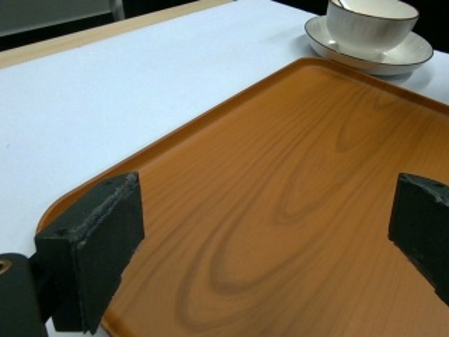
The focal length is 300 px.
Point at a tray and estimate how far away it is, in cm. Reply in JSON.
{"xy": [267, 259], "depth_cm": 19.3}
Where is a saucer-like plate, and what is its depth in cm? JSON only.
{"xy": [418, 52], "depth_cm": 41.6}
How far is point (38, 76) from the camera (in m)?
0.33
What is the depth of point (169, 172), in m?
0.24
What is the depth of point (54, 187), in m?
0.22
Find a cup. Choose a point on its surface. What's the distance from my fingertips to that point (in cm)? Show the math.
Where the fingertips would meet: pixel (267, 186), depth ≈ 11.2 cm
Cup: pixel (371, 24), depth ≈ 36.3 cm
Ahead = object depth - fingertip depth = 36.3 - 11.2 = 25.1 cm
Right of the fingertips ≈ 14.9 cm
Down from the fingertips ≈ -17.9 cm
Straight-line distance = sqrt(ahead^2 + right^2 + down^2) = sqrt(25.1^2 + 14.9^2 + (-17.9)^2) = 34.2 cm
